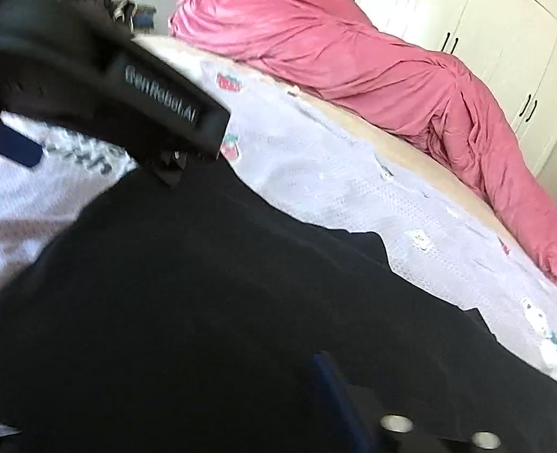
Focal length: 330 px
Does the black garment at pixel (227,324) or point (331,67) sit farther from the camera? Point (331,67) is farther.
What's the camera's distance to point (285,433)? 9.5 centimeters or so.
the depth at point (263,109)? Approximately 45.3 centimeters.
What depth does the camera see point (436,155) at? Depth: 107.4 centimeters.
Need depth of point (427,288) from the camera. Looks like 25.5 centimeters.
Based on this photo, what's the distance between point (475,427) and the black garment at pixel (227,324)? Approximately 15.5 centimeters.
